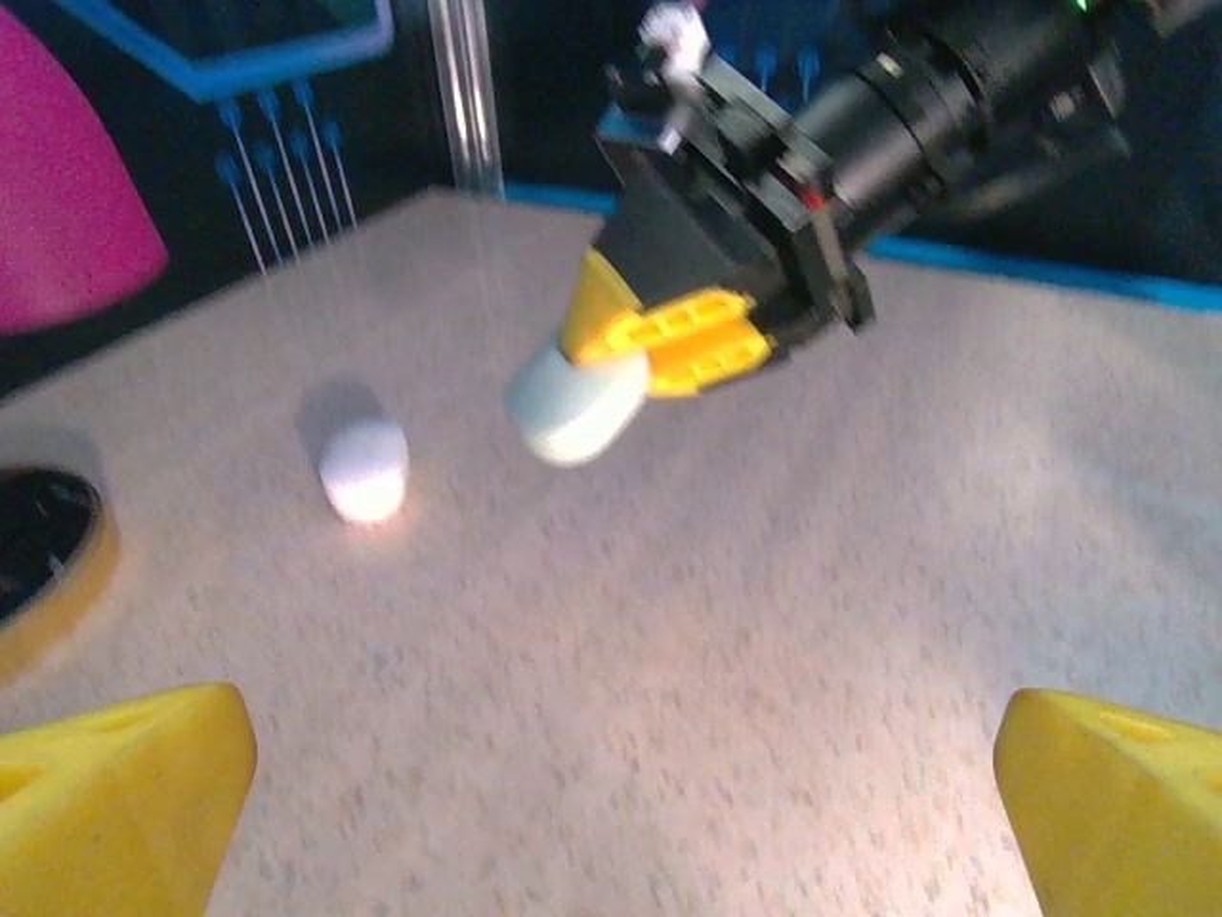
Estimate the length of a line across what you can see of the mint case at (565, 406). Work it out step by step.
Real span ~ 4.0 cm
Edge pixels: (527, 448), (607, 363)
Span in the image = sqrt((607 - 527)**2 + (448 - 363)**2) = 117 px
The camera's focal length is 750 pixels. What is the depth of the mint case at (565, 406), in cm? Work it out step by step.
Depth = focal length * real span / span in the image = 750 * 4.0 / 117 = 25.6 cm
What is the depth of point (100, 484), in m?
0.405
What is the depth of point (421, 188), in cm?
76.5
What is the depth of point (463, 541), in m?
0.360
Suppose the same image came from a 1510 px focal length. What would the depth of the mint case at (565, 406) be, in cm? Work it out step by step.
Depth = focal length * real span / span in the image = 1510 * 4.0 / 117 = 51.6 cm
